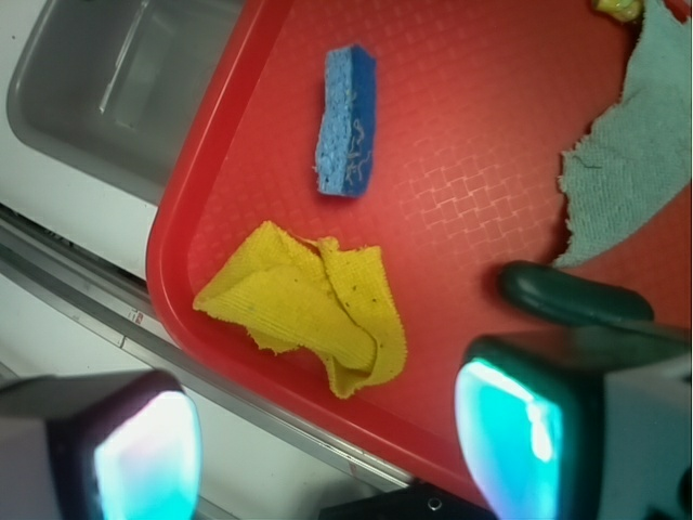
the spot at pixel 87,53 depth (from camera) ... 8.0 inches.
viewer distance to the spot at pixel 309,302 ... 5.8 inches.
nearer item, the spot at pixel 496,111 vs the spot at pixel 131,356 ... The spot at pixel 496,111.
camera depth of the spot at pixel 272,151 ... 7.3 inches.
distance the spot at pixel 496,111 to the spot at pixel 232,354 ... 6.9 inches.
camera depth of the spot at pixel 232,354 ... 7.0 inches.
